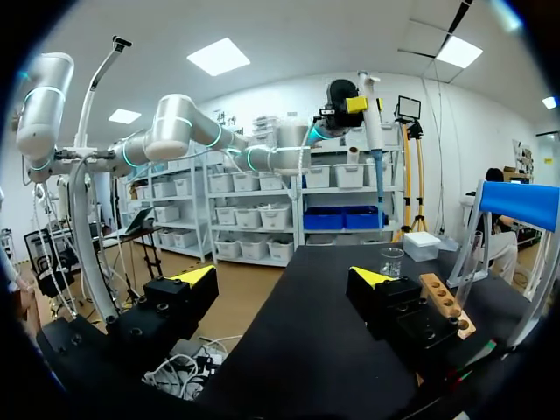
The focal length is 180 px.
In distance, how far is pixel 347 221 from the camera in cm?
176.1

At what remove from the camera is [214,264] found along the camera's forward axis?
2311 millimetres

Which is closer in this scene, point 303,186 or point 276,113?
point 303,186

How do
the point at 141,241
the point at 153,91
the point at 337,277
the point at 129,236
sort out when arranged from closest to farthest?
the point at 337,277, the point at 129,236, the point at 153,91, the point at 141,241

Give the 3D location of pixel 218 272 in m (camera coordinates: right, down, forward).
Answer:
(-0.814, 0.855, 2.095)

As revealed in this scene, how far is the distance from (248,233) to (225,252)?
0.417 metres

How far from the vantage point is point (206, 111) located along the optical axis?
2774 millimetres

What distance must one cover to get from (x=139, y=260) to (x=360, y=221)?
3.306 meters

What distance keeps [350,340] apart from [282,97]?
279.9cm

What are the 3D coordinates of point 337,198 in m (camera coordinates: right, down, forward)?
(0.705, -0.078, 2.358)

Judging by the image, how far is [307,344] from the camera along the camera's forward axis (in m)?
0.249

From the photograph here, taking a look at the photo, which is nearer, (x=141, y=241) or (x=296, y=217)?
(x=296, y=217)

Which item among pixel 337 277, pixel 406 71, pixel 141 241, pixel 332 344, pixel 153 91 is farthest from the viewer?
pixel 141 241

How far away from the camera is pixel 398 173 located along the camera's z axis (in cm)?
195.3

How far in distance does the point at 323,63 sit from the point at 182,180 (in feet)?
8.314

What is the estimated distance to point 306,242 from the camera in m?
2.146

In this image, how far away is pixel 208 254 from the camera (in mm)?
2652

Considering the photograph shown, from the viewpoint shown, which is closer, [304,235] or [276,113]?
[304,235]

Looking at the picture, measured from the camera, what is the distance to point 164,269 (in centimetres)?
208.1

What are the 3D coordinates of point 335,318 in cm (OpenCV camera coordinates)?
(10.5, 23.1, 31.0)

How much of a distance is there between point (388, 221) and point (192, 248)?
2.749 meters

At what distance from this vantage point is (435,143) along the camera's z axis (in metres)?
1.832

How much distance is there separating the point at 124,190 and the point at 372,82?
16.252 ft
